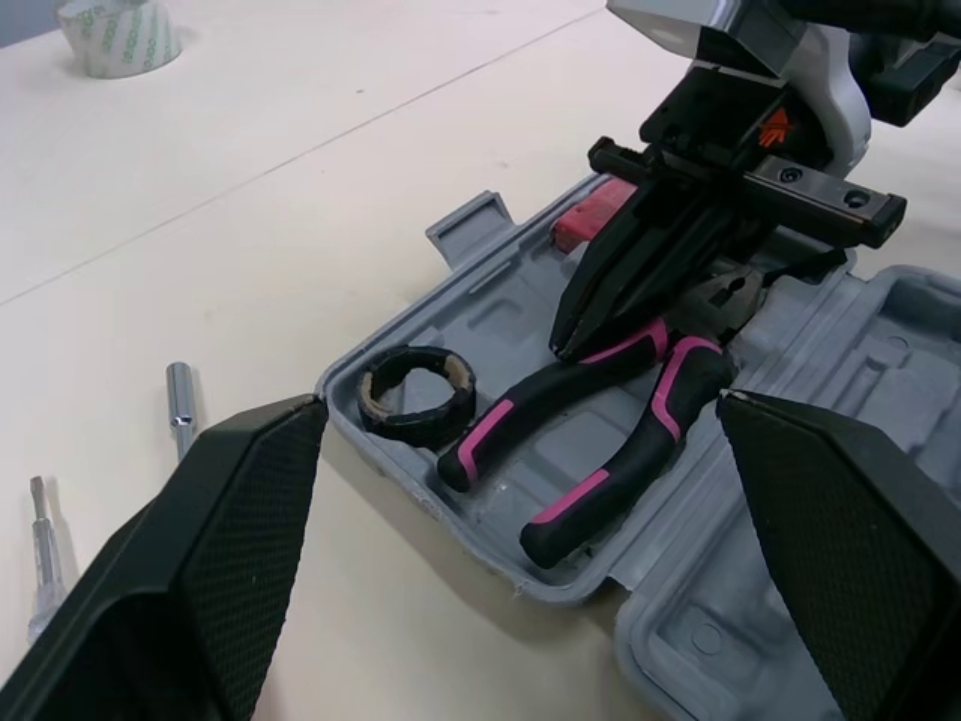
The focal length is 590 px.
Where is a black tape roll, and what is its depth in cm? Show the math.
Pixel: (425, 428)
Endpoints: (357, 394), (474, 400)
Apparent size = sqrt((474 - 357)**2 + (400 - 394)**2) = 117 px
Actual size ~ 4.2 cm
Depth = focal length * actual size / apparent size = 590 * 4.2 / 117 = 21.2 cm
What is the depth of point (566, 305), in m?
0.21
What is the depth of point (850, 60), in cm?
17.9
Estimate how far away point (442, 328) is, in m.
0.24
